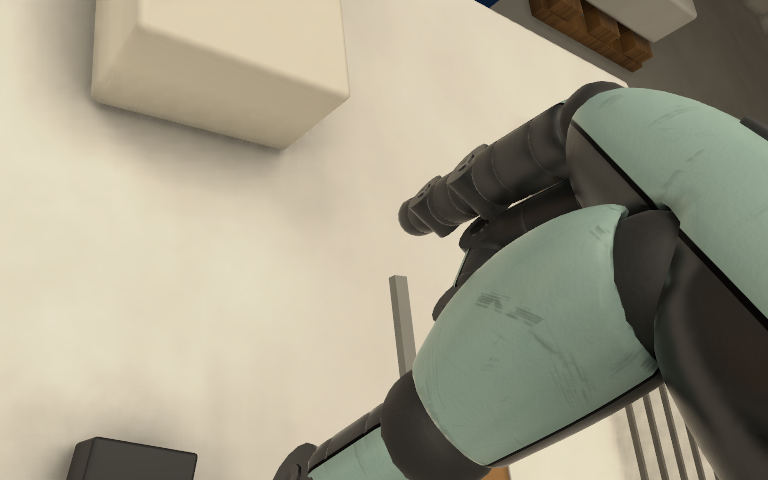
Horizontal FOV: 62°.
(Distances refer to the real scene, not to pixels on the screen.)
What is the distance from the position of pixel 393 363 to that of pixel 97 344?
7.76 inches

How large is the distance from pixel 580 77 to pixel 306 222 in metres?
0.491

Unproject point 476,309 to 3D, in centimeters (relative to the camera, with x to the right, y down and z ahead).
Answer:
(1.2, 0.9, 8.3)

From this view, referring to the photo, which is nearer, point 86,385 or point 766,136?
point 766,136

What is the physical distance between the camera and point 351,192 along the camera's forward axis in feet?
1.557

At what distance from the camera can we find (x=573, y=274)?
0.249 ft

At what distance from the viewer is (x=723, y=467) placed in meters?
0.062

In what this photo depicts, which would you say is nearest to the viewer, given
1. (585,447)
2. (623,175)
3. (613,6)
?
(623,175)

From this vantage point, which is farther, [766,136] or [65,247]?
[65,247]

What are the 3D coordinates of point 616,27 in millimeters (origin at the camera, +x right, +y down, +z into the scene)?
(1081, -988, 2982)

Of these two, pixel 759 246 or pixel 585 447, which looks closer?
pixel 759 246

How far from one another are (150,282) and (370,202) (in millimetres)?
183

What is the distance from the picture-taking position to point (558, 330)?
7.6cm

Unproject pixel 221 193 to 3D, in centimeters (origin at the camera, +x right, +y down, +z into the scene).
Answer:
(-10.2, -2.9, 40.2)

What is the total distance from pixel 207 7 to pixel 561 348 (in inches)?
12.50

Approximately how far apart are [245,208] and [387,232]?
119 millimetres

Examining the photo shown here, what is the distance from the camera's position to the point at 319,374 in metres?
0.405

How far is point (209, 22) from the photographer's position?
13.26 inches

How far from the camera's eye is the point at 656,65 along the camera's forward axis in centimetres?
352.3

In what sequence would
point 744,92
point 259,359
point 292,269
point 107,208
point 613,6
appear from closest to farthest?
point 107,208 → point 259,359 → point 292,269 → point 613,6 → point 744,92

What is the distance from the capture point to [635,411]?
60.2 centimetres

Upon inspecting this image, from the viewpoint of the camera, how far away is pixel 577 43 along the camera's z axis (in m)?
2.962

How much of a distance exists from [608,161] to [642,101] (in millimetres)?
14
